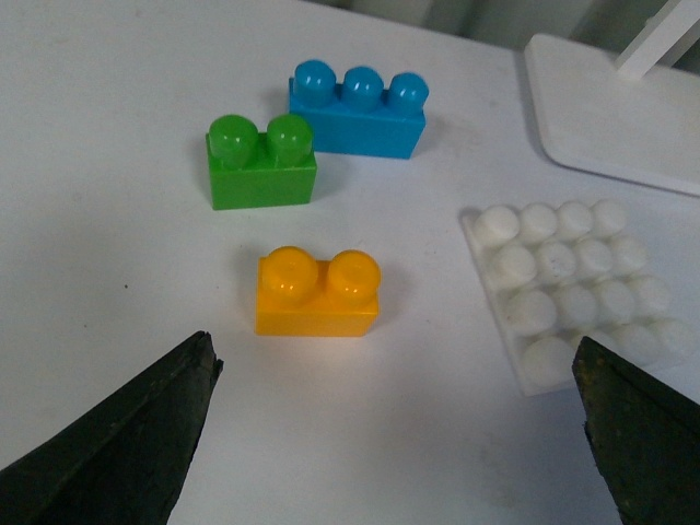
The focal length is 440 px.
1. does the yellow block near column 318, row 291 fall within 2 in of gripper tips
no
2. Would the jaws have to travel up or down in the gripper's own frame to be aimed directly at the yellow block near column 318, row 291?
down
